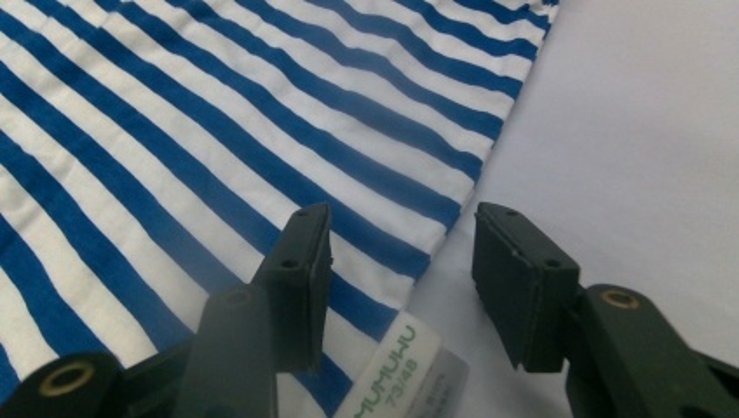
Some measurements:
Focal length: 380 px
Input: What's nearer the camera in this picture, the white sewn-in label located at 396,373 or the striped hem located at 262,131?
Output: the white sewn-in label
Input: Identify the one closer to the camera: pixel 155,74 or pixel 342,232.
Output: pixel 342,232
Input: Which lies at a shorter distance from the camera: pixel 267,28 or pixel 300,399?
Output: pixel 300,399
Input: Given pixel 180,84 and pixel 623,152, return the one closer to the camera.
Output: pixel 623,152
